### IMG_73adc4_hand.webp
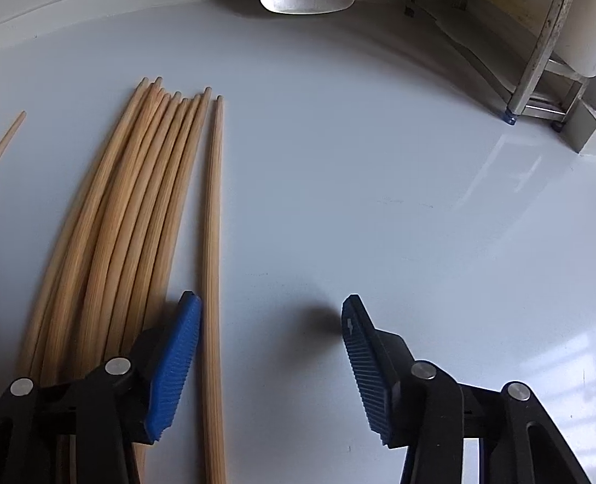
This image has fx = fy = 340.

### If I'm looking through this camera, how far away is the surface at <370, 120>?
19.6 centimeters.

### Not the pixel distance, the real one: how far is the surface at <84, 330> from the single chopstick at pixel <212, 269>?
5.8 centimeters.

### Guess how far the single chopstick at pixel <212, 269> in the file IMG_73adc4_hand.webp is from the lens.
13.3 centimeters.

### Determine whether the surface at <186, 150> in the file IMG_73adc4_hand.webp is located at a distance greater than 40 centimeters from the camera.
No.

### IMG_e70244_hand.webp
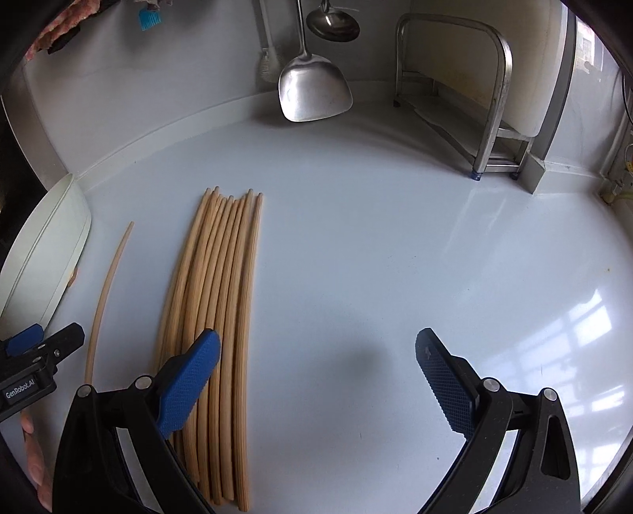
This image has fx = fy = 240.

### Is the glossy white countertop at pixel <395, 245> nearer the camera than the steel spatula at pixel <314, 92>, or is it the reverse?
The glossy white countertop.

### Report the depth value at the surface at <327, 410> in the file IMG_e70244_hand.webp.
11.4 centimeters.

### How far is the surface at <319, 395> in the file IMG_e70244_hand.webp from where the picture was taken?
11.9 centimeters.

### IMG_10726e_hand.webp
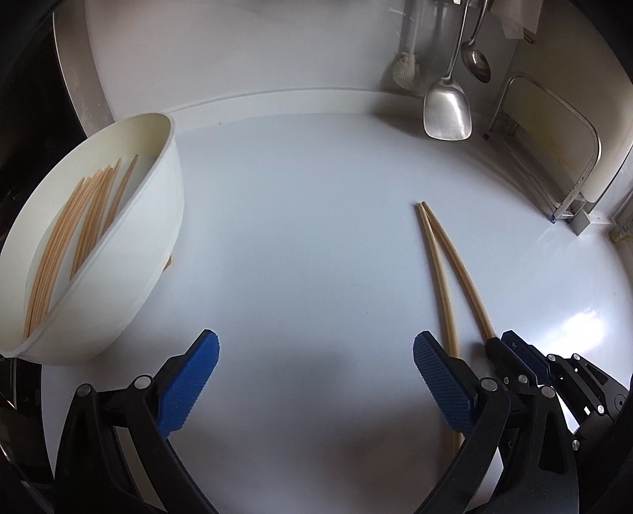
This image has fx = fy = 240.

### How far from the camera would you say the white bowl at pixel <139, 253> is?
12.4 centimeters.

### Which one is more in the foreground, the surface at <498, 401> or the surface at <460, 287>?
The surface at <498, 401>.

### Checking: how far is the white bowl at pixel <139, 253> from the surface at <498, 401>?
19.1 centimeters.

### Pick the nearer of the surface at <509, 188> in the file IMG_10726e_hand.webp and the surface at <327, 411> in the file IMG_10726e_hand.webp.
The surface at <327, 411> in the file IMG_10726e_hand.webp.

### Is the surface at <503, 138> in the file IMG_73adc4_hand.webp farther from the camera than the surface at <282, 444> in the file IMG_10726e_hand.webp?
Yes.

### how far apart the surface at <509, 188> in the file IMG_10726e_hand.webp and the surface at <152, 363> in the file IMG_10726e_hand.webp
45.0 centimeters.

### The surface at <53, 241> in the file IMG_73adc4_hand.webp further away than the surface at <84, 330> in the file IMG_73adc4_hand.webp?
Yes.

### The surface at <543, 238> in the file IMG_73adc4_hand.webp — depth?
16.1 centimeters.

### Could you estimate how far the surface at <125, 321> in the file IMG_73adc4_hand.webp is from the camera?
11.5 centimeters.

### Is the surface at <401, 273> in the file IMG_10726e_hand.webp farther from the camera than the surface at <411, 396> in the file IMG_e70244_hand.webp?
Yes.

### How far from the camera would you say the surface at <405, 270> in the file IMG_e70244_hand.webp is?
15.6 centimeters.

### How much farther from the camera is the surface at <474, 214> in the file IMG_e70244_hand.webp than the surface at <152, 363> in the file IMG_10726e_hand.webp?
4.3 centimeters.

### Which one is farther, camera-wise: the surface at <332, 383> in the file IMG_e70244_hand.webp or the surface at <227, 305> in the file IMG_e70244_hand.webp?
The surface at <227, 305> in the file IMG_e70244_hand.webp.

